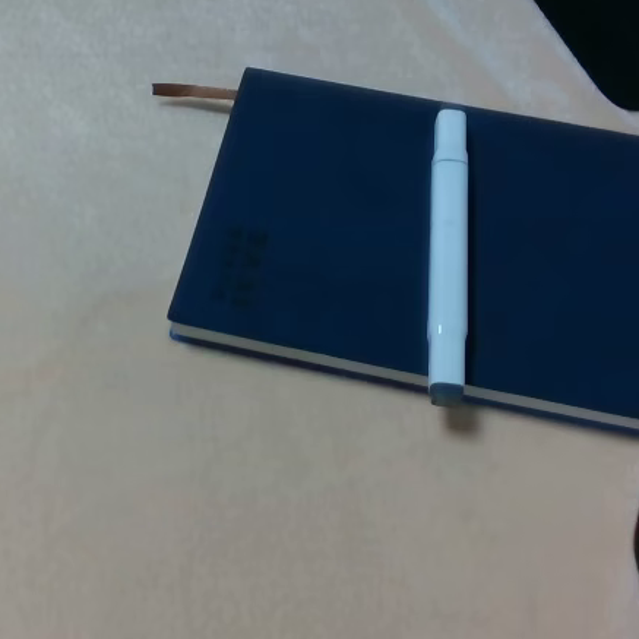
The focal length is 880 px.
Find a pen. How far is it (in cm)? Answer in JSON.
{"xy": [446, 250], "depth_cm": 37.5}
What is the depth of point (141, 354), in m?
0.376
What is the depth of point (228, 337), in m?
0.367
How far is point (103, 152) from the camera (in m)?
0.434
